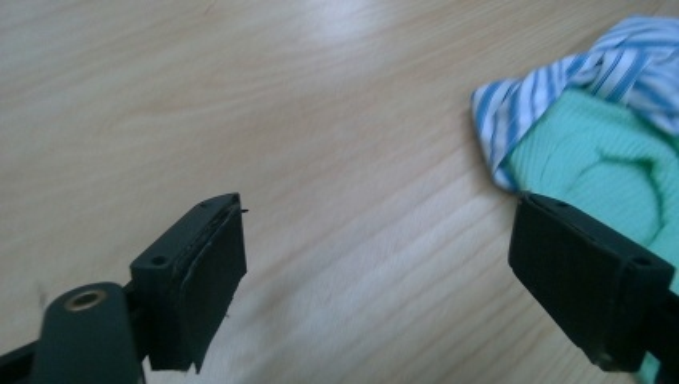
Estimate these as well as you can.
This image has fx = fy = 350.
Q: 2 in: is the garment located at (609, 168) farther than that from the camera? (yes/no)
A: yes
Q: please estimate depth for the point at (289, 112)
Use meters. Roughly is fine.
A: 0.17 m
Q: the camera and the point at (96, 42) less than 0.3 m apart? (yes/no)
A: yes
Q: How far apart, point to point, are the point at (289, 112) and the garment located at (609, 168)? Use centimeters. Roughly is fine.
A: 14 cm
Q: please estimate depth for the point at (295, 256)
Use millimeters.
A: 136 mm
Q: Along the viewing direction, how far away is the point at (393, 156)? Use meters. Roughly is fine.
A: 0.16 m
